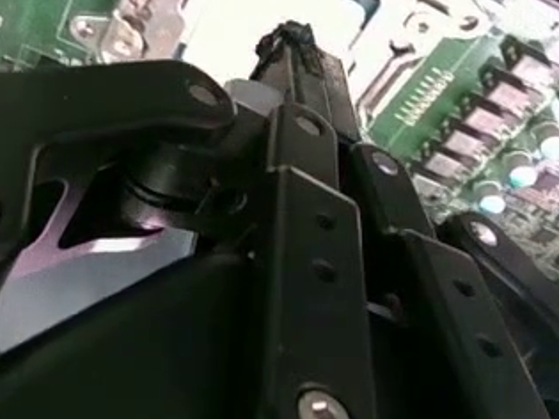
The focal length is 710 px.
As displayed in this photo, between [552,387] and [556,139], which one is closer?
[552,387]

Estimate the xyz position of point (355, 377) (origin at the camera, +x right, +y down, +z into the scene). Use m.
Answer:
(0.008, 0.017, 0.074)

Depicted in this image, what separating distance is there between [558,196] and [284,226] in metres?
0.176

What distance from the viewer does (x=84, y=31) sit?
20.3 centimetres

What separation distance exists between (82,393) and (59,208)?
39mm

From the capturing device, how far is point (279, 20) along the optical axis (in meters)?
0.187

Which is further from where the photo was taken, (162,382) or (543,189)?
(543,189)

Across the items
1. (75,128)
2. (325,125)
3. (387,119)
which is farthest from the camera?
(387,119)

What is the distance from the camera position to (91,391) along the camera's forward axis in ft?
0.221

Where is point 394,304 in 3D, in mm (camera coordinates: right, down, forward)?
(16, 13, 101)

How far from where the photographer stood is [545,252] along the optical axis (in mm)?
260

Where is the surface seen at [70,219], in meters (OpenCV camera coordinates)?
(-0.031, 0.001, 0.104)

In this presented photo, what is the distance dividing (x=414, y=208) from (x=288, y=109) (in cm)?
2.8

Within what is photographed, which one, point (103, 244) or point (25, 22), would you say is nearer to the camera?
point (103, 244)

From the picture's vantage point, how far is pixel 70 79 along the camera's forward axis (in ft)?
0.329

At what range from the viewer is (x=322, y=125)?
12.8 centimetres

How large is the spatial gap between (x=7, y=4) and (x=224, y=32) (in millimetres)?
65

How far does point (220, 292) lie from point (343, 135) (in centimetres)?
5.6

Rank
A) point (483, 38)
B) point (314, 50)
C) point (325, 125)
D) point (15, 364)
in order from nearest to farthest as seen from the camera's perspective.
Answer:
point (15, 364) → point (325, 125) → point (314, 50) → point (483, 38)

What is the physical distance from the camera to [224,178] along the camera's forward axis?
0.114m

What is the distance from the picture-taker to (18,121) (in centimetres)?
8.8

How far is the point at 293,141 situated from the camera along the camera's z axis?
11.7 cm

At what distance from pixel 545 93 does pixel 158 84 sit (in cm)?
14.0
